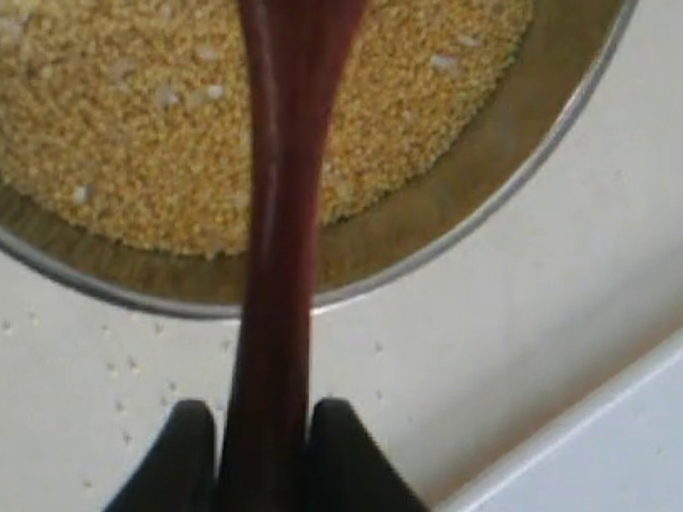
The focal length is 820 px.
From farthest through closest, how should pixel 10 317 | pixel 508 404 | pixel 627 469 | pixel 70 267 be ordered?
pixel 627 469 → pixel 508 404 → pixel 10 317 → pixel 70 267

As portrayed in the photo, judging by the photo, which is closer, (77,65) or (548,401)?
(77,65)

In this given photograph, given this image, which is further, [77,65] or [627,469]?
[627,469]

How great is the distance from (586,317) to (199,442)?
0.201 m

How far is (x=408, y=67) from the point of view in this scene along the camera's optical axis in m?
0.164

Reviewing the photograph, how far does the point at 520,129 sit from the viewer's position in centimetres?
16.4

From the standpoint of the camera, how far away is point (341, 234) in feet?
0.539

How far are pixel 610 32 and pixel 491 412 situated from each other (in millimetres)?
148

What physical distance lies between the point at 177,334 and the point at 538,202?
0.114 metres

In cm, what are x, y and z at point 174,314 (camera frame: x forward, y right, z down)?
(13.6, -2.8, 1.0)

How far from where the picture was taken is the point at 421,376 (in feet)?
0.830

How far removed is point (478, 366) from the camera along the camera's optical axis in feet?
0.860

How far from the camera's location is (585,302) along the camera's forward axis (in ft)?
0.899

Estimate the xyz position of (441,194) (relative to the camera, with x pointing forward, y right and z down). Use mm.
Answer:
(168, 20, -12)

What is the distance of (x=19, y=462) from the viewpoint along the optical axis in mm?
201

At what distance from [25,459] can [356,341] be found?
0.094m

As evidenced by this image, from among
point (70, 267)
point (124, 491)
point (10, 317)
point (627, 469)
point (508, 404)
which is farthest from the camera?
point (627, 469)

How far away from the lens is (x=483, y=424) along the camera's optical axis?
0.272m

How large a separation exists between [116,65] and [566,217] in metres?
0.163

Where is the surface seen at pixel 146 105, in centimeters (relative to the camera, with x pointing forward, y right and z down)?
(13.8, -3.3, -2.6)

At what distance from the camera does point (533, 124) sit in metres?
0.162

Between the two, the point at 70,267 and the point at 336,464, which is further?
the point at 70,267

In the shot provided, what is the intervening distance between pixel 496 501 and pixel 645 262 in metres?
0.093
